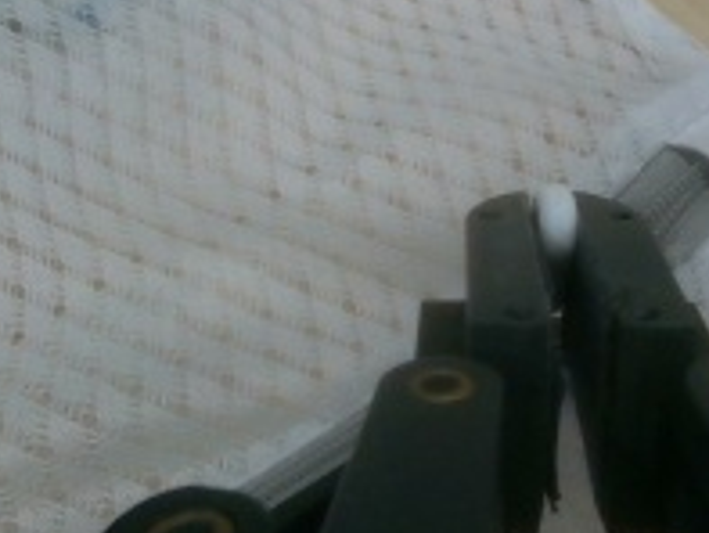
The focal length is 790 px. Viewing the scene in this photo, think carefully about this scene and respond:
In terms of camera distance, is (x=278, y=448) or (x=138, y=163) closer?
(x=278, y=448)

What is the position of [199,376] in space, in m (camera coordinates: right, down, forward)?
(-0.024, 0.018, 0.135)

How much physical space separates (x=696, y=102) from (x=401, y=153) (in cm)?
5.6

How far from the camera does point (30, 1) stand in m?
0.15

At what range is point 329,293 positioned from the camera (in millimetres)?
136

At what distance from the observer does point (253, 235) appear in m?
0.14

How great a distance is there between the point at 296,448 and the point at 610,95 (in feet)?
0.28

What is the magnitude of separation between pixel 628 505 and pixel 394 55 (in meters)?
0.10

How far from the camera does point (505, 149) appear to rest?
139 mm

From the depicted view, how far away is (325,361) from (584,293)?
0.194 feet

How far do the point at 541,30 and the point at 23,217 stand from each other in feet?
0.33

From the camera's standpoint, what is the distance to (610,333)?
7.4 centimetres

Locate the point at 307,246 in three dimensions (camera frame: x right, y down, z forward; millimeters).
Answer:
(-8, -4, 139)

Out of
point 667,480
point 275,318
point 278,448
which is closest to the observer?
point 667,480

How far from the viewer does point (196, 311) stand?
0.14 metres

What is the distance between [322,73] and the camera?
14.6 cm

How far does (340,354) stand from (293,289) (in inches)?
0.54

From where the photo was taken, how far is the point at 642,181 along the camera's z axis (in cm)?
12.4

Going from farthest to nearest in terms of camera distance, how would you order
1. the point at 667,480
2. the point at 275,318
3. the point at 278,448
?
1. the point at 275,318
2. the point at 278,448
3. the point at 667,480

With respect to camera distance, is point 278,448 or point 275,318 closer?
point 278,448

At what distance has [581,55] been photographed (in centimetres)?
14.3

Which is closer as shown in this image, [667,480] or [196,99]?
[667,480]

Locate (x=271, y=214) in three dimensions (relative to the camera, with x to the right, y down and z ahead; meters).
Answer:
(-0.014, -0.009, 0.141)
